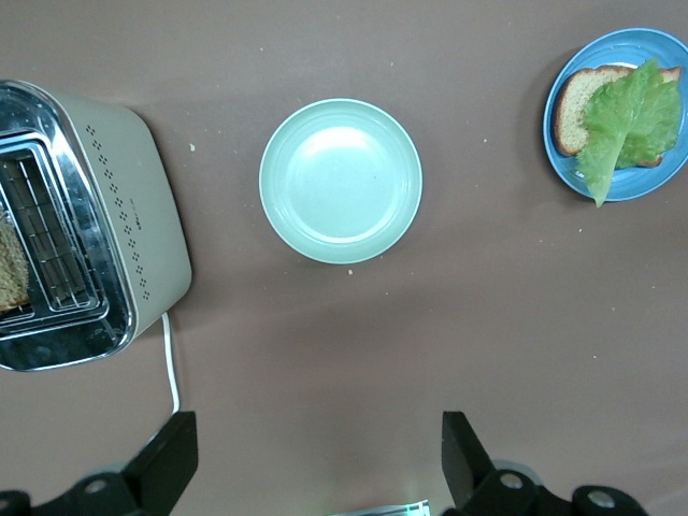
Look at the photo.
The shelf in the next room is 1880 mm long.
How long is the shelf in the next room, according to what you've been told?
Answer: The shelf in the next room is 1880 mm long.
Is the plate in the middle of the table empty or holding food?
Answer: Empty.
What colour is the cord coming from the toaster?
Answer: White.
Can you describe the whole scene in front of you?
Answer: I'm looking down at a table with a toaster on the left, an empty plate in the middle and a second plate with bread and lettuce at the upper right. Two dark gripper fingers reach in from the bottom edge. Small crumbs are scattered over the tabletop.
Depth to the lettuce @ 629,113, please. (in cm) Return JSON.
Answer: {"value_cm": 47.3}
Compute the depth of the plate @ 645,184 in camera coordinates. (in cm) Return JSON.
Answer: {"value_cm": 52.6}
